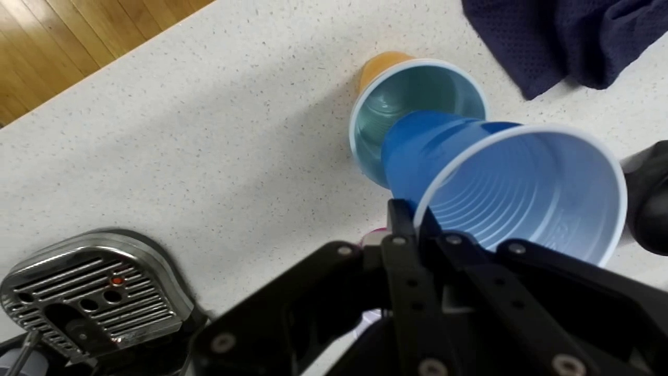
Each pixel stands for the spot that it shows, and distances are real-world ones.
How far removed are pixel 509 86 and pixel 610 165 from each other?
23.8cm

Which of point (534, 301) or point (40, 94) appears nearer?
point (534, 301)

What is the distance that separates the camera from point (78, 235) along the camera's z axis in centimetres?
41.5

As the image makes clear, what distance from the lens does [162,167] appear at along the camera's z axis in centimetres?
39.2

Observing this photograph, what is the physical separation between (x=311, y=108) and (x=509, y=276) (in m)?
0.29

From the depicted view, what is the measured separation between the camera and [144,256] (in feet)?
1.31

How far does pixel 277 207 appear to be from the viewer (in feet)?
1.38

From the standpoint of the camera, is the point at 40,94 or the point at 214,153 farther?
the point at 40,94

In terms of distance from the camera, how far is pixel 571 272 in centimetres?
10.7

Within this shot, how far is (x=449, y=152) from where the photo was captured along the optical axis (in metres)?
0.15

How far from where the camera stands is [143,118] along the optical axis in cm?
36.6

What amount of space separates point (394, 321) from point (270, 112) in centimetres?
31.1

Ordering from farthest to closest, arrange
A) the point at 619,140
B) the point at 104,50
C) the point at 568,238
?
the point at 104,50
the point at 619,140
the point at 568,238

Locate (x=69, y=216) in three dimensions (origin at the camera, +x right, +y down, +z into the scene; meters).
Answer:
(-0.289, 0.031, 0.415)

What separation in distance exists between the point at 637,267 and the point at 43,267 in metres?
0.69

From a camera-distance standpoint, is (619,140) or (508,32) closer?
(508,32)

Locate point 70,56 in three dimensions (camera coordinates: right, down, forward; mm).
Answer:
(-775, -385, 1118)

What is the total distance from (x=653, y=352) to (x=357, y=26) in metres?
0.31

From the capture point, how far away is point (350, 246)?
12.3 centimetres

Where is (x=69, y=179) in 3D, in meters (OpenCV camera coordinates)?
(-0.274, -0.009, 0.393)

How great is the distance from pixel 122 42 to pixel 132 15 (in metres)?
0.09

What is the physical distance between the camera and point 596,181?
0.532 ft

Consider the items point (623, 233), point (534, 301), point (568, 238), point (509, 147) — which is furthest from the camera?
point (623, 233)
